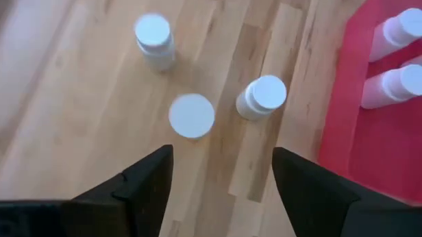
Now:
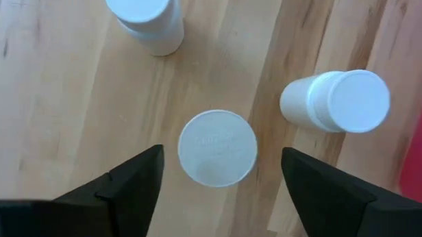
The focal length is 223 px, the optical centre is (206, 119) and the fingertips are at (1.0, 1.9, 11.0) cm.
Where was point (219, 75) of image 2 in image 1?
[197, 86]
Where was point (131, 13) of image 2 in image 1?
[147, 38]
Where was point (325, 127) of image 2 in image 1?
[257, 109]
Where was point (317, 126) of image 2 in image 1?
[254, 111]
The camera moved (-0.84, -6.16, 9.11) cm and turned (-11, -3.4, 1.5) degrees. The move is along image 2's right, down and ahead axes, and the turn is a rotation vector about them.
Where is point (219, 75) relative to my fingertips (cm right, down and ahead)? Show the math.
Same point in image 1: (197, 86)
Lens distortion: small
Without the rotation = (197, 86) rotated by (11, 3.4, -1.5) degrees = (209, 41)
Disparity in y = 41 − 75 = -34 px
Pixels from centre = 41 − 119 = -78 px
Depth = (focal length × move down − pixels from centre × move ahead) / disparity = (223 × (-6.16) − (-78) × 9.11) / (-34) = (-1373.68 − (-710.58)) / (-34) = -663.1 / (-34) = 19.5 cm
Right of the camera = (x − centre x) × depth / focal length = (219 − 206) × 19.5 / 223 = 1.1 cm
Down from the camera = (y − centre y) × depth / focal length = (75 − 119) × 19.5 / 223 = -3.8 cm
Offset = (right, down, depth) − fingertips = (1.1, -3.8, 19.5) − (1.0, 1.9, 11.0) = (0.1, -5.7, 8.5) cm
Between the fingers? no
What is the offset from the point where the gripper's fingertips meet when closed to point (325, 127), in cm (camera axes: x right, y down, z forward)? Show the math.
Same point in image 1: (257, 109)
Lens distortion: small
Without the rotation = (257, 109) rotated by (11, 3.4, -1.5) degrees = (272, 63)
Disparity in y = 63 − 127 = -64 px
Pixels from centre = 63 − 119 = -56 px
Depth = (focal length × move down − pixels from centre × move ahead) / disparity = (223 × (-6.16) − (-56) × 9.11) / (-64) = (-1373.68 − (-510.16)) / (-64) = -863.52 / (-64) = 13.5 cm
Right of the camera = (x − centre x) × depth / focal length = (325 − 206) × 13.5 / 223 = 7.2 cm
Down from the camera = (y − centre y) × depth / focal length = (127 − 119) × 13.5 / 223 = 0.5 cm
Offset = (right, down, depth) − fingertips = (7.2, 0.5, 13.5) − (1.0, 1.9, 11.0) = (6.2, -1.4, 2.5) cm
Between the fingers? no
